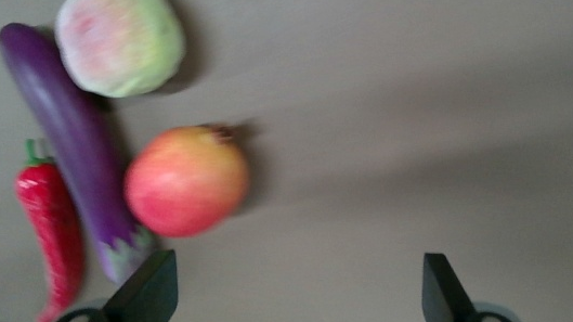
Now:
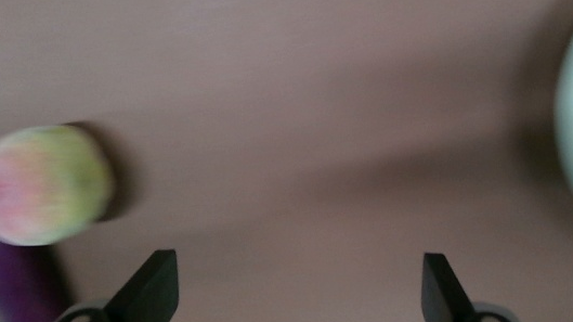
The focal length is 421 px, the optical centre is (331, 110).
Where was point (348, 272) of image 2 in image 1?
[419, 141]
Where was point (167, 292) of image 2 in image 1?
on the gripper
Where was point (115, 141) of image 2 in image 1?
[187, 8]
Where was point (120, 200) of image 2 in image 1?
[190, 70]
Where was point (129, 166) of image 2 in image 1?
[200, 34]
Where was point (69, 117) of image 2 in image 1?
out of view
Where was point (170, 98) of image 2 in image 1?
out of view
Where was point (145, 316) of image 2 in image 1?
on the gripper
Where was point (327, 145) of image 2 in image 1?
[403, 5]
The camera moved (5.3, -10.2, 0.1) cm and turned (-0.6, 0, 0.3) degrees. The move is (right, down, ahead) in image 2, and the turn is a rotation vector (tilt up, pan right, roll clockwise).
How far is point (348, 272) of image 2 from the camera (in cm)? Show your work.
Same point in image 1: (419, 141)
Lens distortion: small
Corrected for the turn = (419, 141) rotated by (0.6, 0, -0.3) degrees = (419, 136)
Parallax in y = 136 - 272 = -136 px
Pixels from centre = 136 - 110 = 26 px
Depth = (focal length * move down - pixels from centre * move ahead) / parallax = (421 * (-10.2) - 26 * 0.1) / (-136) = (-4294.2 - 2.6) / (-136) = -4296.8 / (-136) = 31.6 cm
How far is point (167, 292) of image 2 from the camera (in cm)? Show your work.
Same point in image 1: it moves with the camera, so can't triangulate
Depth by eye: about 14.1 cm
